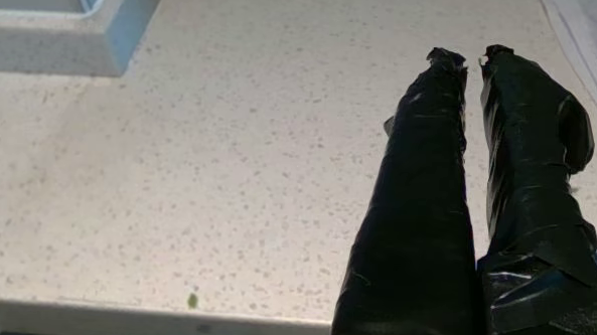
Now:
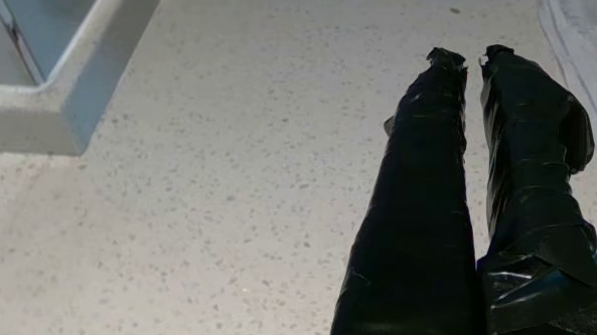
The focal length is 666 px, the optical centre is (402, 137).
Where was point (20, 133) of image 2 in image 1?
[68, 55]
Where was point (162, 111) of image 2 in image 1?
[190, 42]
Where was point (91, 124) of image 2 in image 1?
[128, 50]
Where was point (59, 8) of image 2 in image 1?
out of view
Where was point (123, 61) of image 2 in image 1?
[154, 1]
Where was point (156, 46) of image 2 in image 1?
out of view
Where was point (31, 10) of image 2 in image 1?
out of view
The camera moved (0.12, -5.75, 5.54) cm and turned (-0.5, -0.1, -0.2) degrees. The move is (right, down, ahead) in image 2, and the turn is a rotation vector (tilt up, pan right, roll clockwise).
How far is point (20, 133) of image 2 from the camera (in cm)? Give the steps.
Match in image 1: (68, 55)
Lens distortion: small
Without the rotation = (68, 55) rotated by (0.5, 0.1, 0.2) degrees = (69, 48)
Parallax in y = 48 - 133 = -85 px
Pixels from centre = 48 - 137 = -89 px
Depth = (focal length * move down - pixels from centre * move ahead) / parallax = (666 * (-5.75) - (-89) * 5.54) / (-85) = (-3829.5 - (-493.06)) / (-85) = -3336.44 / (-85) = 39.3 cm
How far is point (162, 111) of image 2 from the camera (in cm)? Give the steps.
Match in image 1: (190, 42)
Lens distortion: small
Without the rotation = (190, 42) rotated by (0.5, 0.1, 0.2) degrees = (191, 35)
Parallax in y = 35 - 111 = -76 px
Pixels from centre = 35 - 137 = -102 px
Depth = (focal length * move down - pixels from centre * move ahead) / parallax = (666 * (-5.75) - (-102) * 5.54) / (-76) = (-3829.5 - (-565.08)) / (-76) = -3264.42 / (-76) = 43.0 cm
